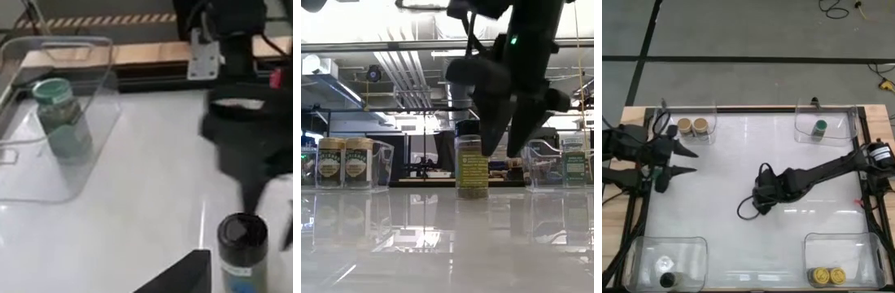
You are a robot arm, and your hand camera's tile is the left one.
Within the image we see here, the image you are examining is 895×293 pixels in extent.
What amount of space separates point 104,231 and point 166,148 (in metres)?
0.165

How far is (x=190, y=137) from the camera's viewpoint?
67.1 centimetres

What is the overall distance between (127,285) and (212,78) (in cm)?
41.0

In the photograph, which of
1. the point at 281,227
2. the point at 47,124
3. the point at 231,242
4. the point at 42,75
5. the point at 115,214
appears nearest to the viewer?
the point at 231,242

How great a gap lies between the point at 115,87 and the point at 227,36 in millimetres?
202

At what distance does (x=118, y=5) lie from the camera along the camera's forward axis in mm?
2939

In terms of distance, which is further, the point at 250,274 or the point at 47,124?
the point at 47,124

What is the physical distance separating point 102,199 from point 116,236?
2.75 inches

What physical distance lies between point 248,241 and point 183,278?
28.6 cm

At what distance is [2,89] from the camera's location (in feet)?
2.716

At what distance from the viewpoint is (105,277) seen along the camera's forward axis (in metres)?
0.499

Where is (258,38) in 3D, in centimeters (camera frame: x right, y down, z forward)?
(20.8, -20.2, 82.5)

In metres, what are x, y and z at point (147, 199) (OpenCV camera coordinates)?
(0.003, 0.068, 0.583)

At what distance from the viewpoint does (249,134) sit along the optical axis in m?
0.341

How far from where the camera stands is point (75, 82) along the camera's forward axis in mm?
831

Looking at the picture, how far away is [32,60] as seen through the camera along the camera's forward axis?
87.7 centimetres

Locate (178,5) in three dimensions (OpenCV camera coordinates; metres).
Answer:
(0.081, -0.331, 1.092)

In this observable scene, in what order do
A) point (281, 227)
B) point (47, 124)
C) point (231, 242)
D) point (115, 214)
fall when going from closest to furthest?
1. point (231, 242)
2. point (281, 227)
3. point (115, 214)
4. point (47, 124)

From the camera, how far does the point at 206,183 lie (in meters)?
0.585

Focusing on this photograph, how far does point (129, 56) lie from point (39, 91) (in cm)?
31.0

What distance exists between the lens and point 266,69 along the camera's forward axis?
77.5cm

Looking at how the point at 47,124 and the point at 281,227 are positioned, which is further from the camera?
the point at 47,124
